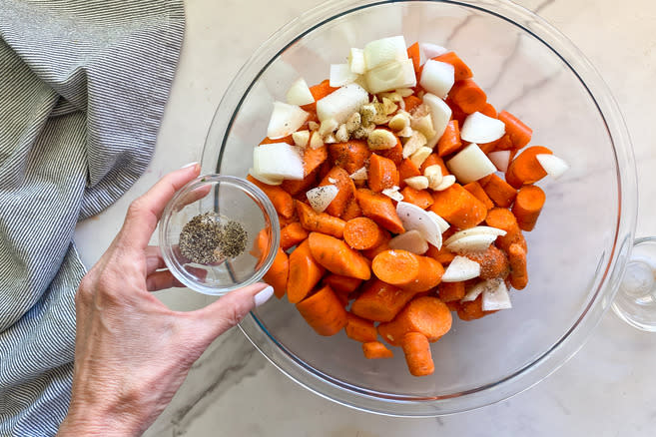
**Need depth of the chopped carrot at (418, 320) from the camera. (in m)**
0.438 meters

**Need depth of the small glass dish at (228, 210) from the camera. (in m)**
0.470 meters

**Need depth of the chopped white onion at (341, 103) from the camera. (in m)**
0.441 meters

